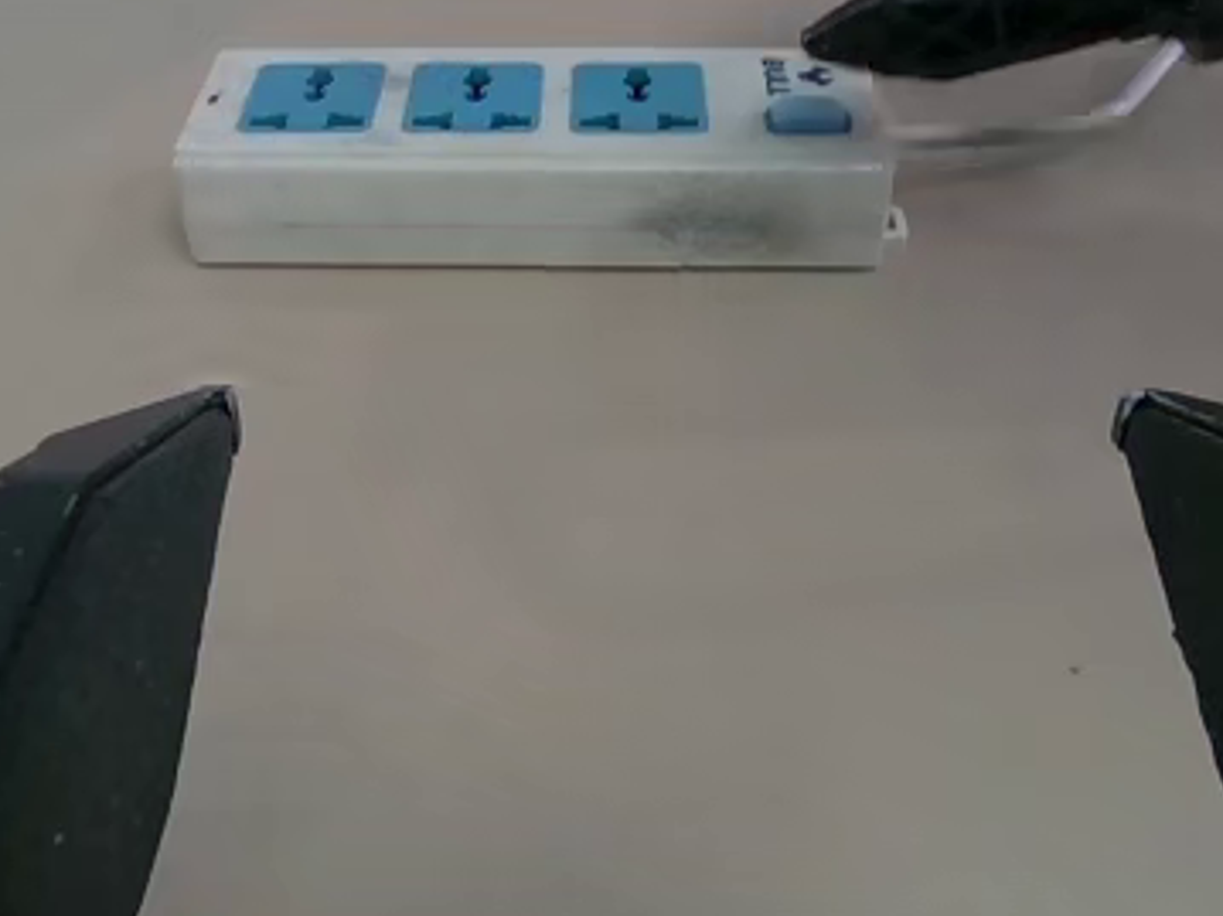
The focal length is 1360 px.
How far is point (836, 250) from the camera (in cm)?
33.2
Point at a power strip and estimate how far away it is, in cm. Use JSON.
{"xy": [730, 161], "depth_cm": 32.1}
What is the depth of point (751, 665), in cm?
24.7
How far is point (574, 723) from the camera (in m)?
0.239
